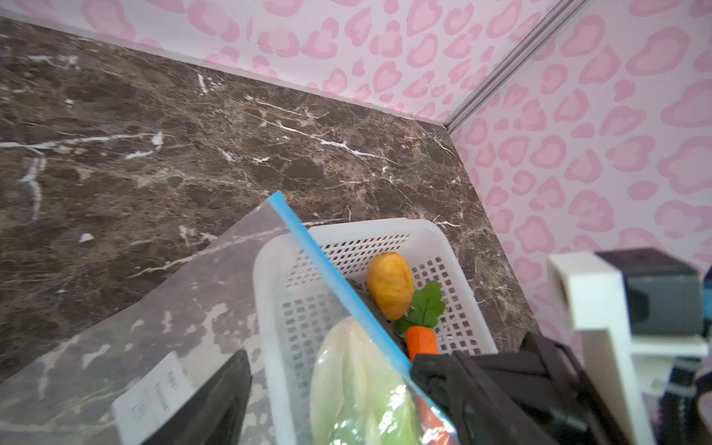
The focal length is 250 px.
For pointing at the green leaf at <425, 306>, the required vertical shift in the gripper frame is down.
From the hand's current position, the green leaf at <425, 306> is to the right.
